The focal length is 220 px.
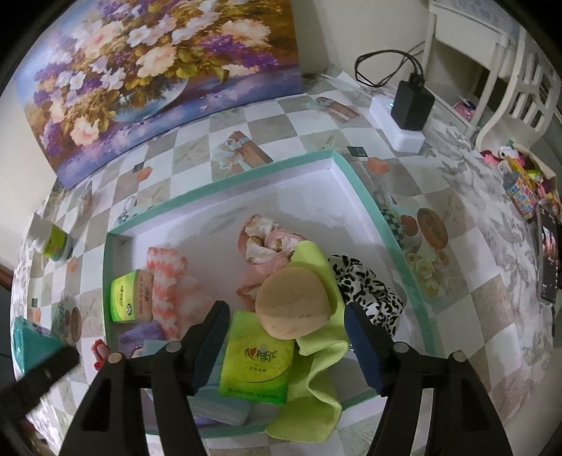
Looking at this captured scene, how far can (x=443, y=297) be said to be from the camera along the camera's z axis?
0.576 feet

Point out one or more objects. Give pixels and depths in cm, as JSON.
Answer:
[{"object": "white power strip", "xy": [405, 140], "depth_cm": 24.1}, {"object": "lime cloth", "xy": [316, 354], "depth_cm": 13.7}, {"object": "pink floral cloth", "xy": [263, 242], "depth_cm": 18.4}, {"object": "round tan sponge", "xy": [293, 309], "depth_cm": 13.5}, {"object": "green tissue pack", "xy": [256, 365], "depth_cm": 12.9}, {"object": "black-and-white spotted cloth", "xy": [365, 281], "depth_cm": 15.5}]

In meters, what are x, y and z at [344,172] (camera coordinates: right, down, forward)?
(0.065, -0.081, 0.219)

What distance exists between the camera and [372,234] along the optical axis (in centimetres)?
20.1

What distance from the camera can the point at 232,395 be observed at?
11.6 centimetres

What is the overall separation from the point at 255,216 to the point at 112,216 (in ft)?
0.802

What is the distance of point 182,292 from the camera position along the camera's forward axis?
144mm

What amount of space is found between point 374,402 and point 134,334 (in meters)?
0.220

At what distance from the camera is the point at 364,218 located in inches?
8.20

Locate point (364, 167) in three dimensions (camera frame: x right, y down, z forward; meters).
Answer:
(0.101, -0.101, 0.245)

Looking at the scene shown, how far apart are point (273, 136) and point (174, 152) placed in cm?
16.0

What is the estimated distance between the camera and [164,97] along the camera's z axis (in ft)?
0.896

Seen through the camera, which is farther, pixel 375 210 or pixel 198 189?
pixel 198 189

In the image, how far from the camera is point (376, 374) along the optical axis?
65 millimetres

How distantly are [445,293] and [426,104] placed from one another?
0.234 meters

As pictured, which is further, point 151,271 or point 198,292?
point 151,271

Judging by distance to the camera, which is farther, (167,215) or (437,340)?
(167,215)

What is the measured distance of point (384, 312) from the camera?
0.151 m
